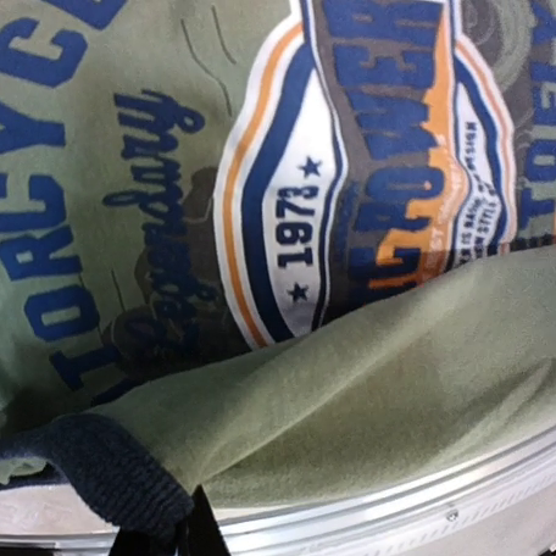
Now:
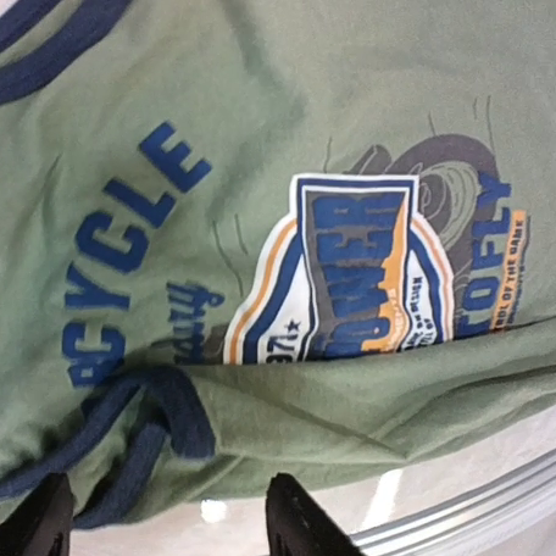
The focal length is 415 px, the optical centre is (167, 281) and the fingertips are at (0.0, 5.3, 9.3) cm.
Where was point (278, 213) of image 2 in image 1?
[275, 15]
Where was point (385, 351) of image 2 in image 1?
[438, 225]
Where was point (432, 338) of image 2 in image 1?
[496, 212]
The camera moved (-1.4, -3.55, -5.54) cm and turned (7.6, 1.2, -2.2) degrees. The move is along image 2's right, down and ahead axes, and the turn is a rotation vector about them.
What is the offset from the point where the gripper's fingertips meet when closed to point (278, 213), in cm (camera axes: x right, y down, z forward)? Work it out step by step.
Match in image 1: (275, 15)
Lens distortion: too large to triangulate
Depth by eye: about 16.5 cm
Right of the camera = (x - centre x) * depth / focal length = (278 - 167) * 16.5 / 415 = 4.4 cm
Down from the camera = (y - centre y) * depth / focal length = (213 - 281) * 16.5 / 415 = -2.7 cm
Offset = (right, down, depth) - fingertips = (4.4, -2.7, 16.5) - (0.0, 5.3, 9.3) = (4.4, -8.0, 7.2) cm
Between the fingers? no
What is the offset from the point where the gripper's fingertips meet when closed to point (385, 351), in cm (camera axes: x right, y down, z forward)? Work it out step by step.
Match in image 1: (438, 225)
Lens distortion: too large to triangulate
Depth by eye: about 19.2 cm
Right of the camera: about 11.2 cm
Down from the camera: about 3.6 cm
Offset = (right, down, depth) - fingertips = (11.2, 3.6, 19.2) - (0.0, 5.3, 9.3) = (11.2, -1.7, 9.9) cm
Between the fingers? no
